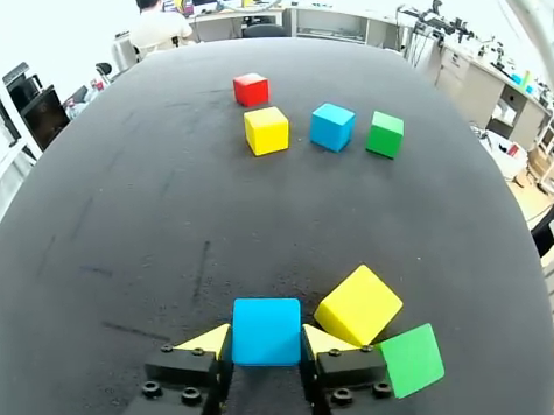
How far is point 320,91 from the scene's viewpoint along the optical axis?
0.304m

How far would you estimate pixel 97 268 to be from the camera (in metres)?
0.143

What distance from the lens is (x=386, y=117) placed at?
0.209 meters

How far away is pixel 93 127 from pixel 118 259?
26.7 cm

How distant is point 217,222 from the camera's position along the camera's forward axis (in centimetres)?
17.0

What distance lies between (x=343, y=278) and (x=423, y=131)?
22.9 centimetres

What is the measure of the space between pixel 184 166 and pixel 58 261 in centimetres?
14.6

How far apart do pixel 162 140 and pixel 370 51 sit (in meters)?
0.523

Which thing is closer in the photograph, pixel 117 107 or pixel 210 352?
pixel 210 352

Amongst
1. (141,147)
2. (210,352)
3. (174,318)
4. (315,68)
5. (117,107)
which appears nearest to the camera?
(210,352)

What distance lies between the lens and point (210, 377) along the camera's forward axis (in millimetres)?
61

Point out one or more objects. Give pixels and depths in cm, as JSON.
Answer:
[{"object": "blue cube", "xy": [266, 330], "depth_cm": 9.5}, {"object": "yellow cube", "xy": [358, 306], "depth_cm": 10.2}, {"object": "green cube", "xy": [412, 358], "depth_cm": 8.4}]

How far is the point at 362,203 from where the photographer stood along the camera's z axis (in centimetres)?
18.1

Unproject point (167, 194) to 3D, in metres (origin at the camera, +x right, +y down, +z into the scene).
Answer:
(-0.089, -0.013, 0.188)

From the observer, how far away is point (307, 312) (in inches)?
5.10

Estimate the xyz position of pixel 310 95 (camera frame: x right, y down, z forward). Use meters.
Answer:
(0.045, -0.148, 0.296)

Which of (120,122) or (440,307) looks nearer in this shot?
(440,307)

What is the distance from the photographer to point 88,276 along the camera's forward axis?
0.139m
